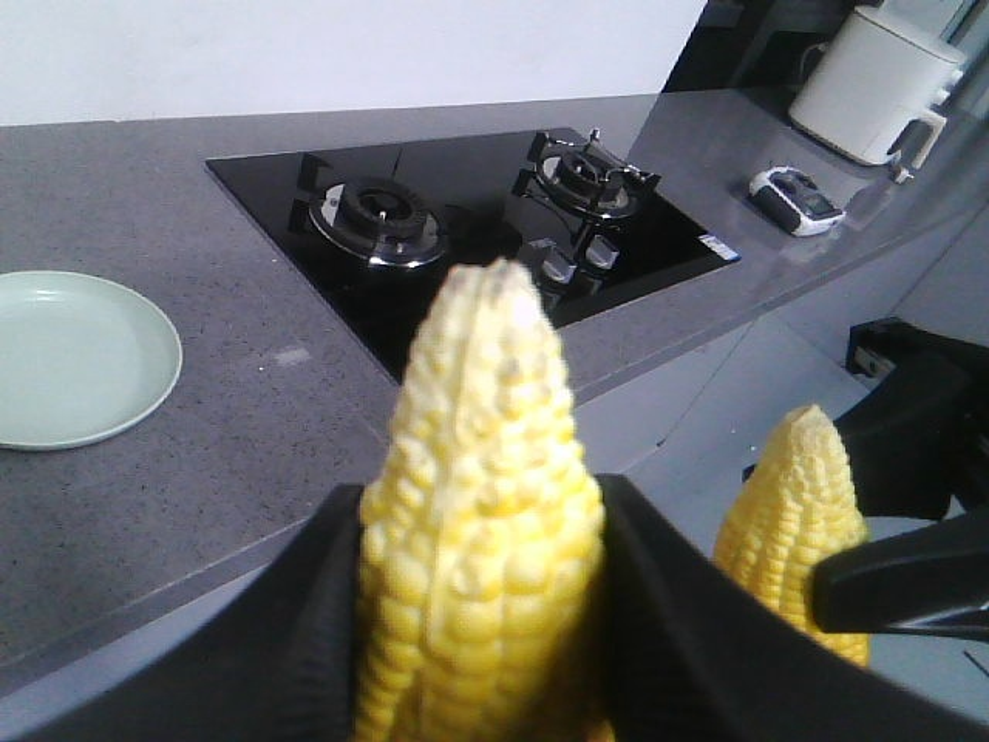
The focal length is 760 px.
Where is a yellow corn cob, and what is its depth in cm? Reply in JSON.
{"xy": [795, 517], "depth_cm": 21.1}
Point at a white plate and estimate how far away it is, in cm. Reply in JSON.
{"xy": [90, 354], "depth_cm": 63.8}
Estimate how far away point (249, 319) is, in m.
0.74
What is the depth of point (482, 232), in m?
1.01
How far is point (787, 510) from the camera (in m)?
0.21
